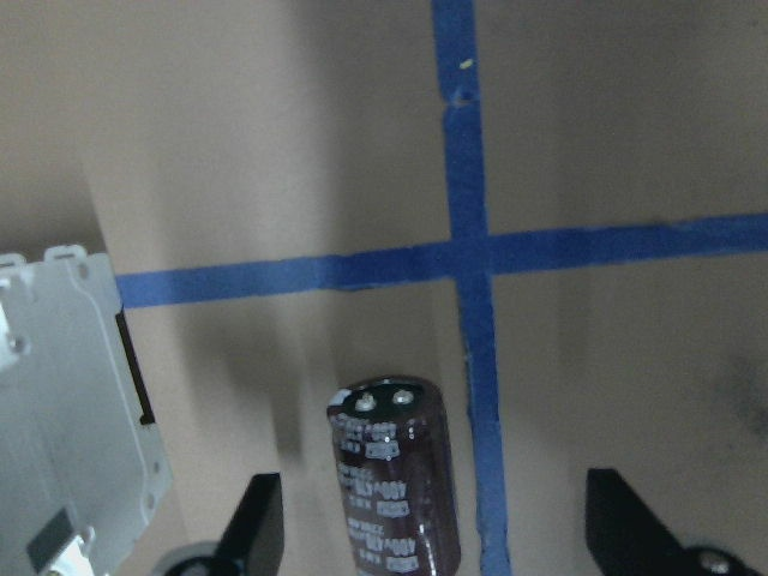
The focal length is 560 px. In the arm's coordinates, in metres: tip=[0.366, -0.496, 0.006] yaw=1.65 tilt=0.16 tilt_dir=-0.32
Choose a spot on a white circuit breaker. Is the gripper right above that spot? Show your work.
White circuit breaker: at (66, 409)
Where the gripper would land: (430, 489)
Gap right in the image ≈ -0.086 m
Gap up in the image ≈ 0.038 m
Image right, in the arm's axes = (cos(yaw), sin(yaw)) = (cos(1.65), sin(1.65)) = (-0.079, 0.997)
Image up, in the arm's axes = (-sin(yaw), cos(yaw)) = (-0.997, -0.079)
Move = gap right · image right + gap up · image up = -0.086 · (-0.079, 0.997) + 0.038 · (-0.997, -0.079) = (-0.031, -0.089) m
Goal = tip + move = (0.366, -0.496) + (-0.031, -0.089) = (0.335, -0.585) m
Distance to move = √((-0.031)² + (-0.089)²) = 0.094 m
Lined up (within 0.02 m)? 0.094 ≥ 0.02, so no
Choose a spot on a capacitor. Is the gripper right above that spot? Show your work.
Capacitor: at (395, 481)
Where the gripper would land: (430, 489)
Gap right in the image ≈ -0.010 m
Gap up in the image ≈ 0.017 m
Image right, in the arm's axes = (cos(yaw), sin(yaw)) = (cos(1.65), sin(1.65)) = (-0.079, 0.997)
Image up, in the arm's axes = (-sin(yaw), cos(yaw)) = (-0.997, -0.079)
Move = gap right · image right + gap up · image up = -0.010 · (-0.079, 0.997) + 0.017 · (-0.997, -0.079) = (-0.016, -0.011) m
Goal = tip + move = (0.366, -0.496) + (-0.016, -0.011) = (0.350, -0.507) m
Distance to move = √((-0.016)² + (-0.011)²) = 0.019 m
Lined up (within 0.02 m)? 0.019 < 0.02, so yes
